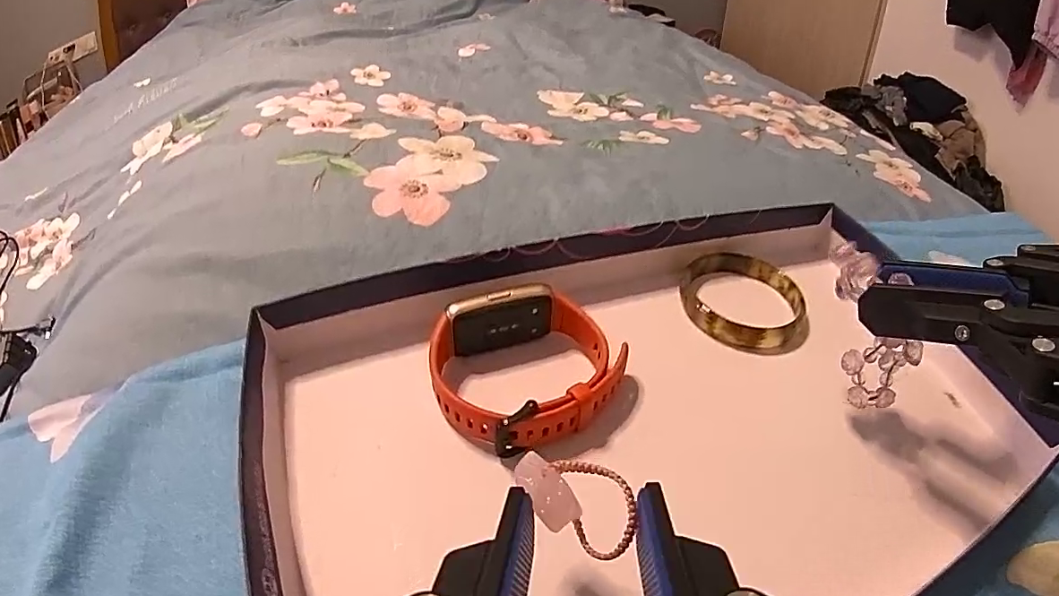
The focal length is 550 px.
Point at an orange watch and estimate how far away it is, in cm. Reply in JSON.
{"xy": [518, 315], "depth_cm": 21.1}
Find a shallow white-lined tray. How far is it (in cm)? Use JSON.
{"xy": [836, 510], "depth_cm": 17.8}
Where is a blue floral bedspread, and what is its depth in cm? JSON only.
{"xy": [224, 214], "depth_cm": 36.3}
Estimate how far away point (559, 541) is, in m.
0.165
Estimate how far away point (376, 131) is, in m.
0.481
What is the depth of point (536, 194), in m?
0.444
